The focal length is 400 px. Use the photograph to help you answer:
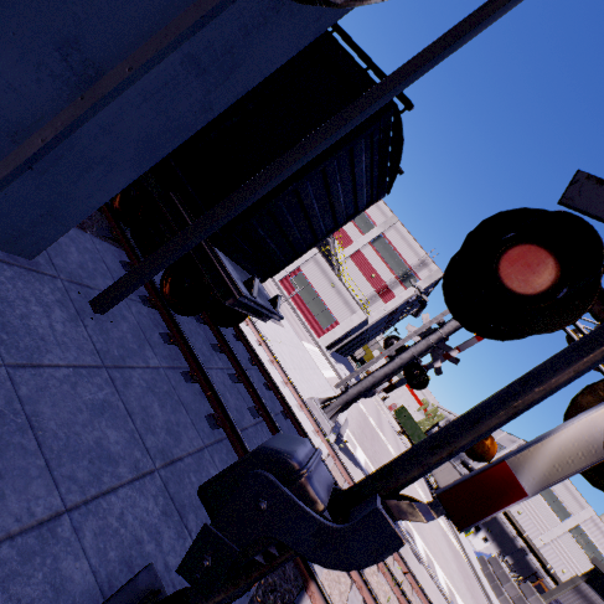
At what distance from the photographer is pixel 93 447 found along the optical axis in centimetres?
338

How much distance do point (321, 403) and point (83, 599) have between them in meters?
11.2

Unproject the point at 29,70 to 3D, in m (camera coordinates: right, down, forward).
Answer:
(-2.09, -1.77, 2.91)

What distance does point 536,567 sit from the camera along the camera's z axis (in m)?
52.5

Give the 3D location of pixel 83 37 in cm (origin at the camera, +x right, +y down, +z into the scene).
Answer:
(-169, -203, 296)

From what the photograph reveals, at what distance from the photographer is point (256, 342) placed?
12.0 m

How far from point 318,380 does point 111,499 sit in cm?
1636

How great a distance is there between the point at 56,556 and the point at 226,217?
3566 mm

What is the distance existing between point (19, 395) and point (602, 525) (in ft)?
227

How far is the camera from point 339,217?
328 inches

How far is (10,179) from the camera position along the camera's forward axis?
10.9 ft

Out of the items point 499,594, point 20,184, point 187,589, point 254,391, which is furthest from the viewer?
point 499,594

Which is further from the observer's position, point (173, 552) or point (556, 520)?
point (556, 520)

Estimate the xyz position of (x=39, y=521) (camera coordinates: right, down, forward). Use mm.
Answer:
(-1756, 1464, 2526)

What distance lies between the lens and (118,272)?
20.2 feet

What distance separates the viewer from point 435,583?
15.0 metres

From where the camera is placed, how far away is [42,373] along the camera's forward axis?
3365mm

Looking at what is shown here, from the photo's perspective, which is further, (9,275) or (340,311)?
(340,311)

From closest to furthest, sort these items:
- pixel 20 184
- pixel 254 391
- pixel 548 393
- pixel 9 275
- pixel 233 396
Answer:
pixel 548 393, pixel 20 184, pixel 9 275, pixel 233 396, pixel 254 391

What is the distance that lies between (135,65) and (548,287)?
3.51m

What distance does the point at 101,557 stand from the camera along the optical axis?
9.13ft

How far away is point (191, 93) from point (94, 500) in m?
3.67

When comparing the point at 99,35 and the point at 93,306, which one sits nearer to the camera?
the point at 99,35
